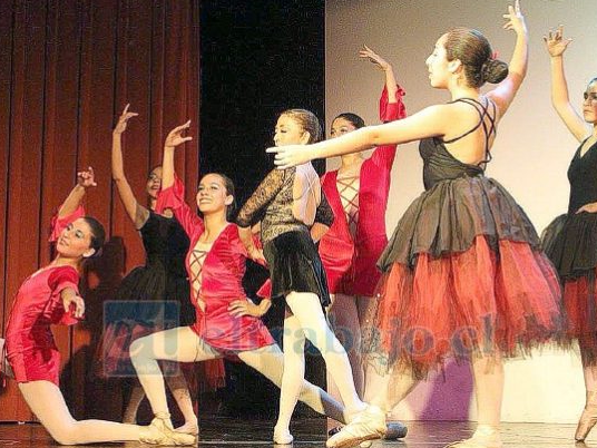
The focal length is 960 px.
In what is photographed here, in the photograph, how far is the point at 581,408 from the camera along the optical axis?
4.93 metres

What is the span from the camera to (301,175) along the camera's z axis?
143 inches

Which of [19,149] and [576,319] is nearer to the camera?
[576,319]

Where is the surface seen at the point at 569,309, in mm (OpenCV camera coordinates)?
(1055, 331, 3736)

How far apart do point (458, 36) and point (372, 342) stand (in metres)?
1.00

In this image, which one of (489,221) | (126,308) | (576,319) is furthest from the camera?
(126,308)

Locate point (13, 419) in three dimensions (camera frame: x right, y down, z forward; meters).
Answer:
(-1.53, 1.05, 5.21)

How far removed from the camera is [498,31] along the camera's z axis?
17.6 feet

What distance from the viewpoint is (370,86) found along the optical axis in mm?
5798

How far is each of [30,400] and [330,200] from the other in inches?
62.5

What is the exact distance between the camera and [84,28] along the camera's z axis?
5.56 meters

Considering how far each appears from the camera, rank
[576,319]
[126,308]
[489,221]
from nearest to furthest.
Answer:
[489,221]
[576,319]
[126,308]

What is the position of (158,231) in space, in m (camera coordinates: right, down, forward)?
(-0.71, 0.04, 4.91)

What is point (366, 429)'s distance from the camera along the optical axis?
291 centimetres

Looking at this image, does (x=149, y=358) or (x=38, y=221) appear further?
(x=38, y=221)

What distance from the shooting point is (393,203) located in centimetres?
565

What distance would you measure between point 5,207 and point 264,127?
1539 millimetres

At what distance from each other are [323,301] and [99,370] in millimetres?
2017

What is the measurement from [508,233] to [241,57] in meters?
3.25

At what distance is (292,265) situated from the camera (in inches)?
142

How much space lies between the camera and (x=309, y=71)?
19.1 feet

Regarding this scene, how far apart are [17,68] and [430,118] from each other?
3210mm
